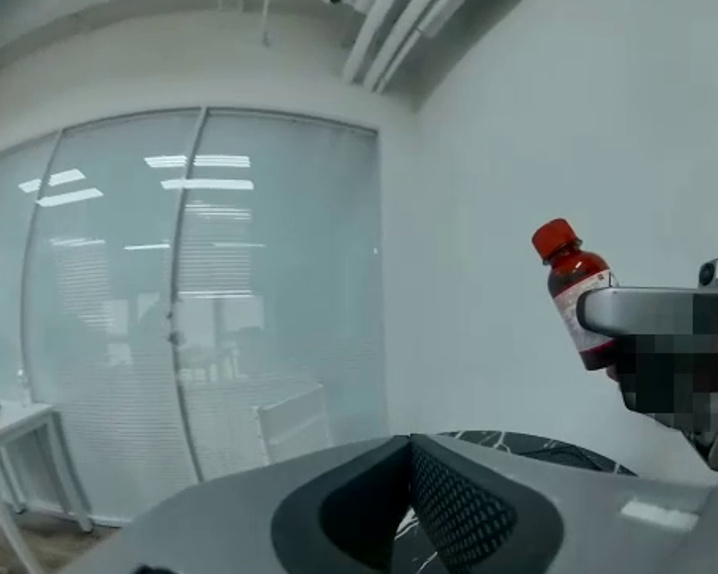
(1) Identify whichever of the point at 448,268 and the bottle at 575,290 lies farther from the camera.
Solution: the point at 448,268
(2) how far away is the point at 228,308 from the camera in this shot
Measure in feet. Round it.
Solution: 4ft
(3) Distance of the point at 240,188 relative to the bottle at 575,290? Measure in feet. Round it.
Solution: 5ft
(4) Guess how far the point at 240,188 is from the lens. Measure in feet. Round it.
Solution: 4ft
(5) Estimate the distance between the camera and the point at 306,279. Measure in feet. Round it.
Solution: 4ft
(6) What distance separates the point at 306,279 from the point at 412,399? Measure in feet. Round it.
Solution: 3ft
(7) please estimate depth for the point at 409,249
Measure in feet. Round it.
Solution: 5ft
